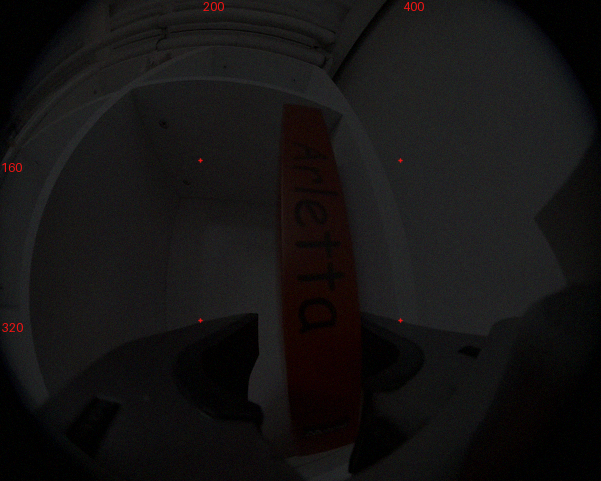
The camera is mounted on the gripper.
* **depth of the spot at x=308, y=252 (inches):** 3.2
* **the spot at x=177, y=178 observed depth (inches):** 8.3
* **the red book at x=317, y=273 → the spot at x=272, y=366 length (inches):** 11.9
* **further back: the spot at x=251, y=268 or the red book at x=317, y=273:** spot at x=251, y=268
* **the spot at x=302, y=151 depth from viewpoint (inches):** 3.9
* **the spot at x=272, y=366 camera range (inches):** 9.4
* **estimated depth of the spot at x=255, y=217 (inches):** 12.6
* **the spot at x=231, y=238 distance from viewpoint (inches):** 11.3
